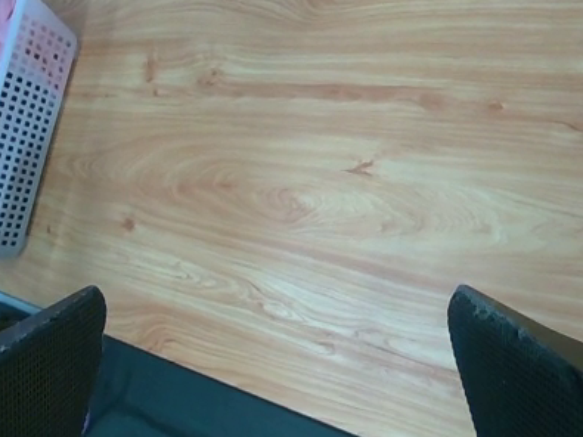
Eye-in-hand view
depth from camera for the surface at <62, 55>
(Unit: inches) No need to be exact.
26 in
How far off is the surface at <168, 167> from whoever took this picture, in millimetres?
575 mm
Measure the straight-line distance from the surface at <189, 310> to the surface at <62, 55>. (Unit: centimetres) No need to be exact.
35 cm
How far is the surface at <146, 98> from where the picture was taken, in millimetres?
608 mm
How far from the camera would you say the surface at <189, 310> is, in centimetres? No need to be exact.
53 cm
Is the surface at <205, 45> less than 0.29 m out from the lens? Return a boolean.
false
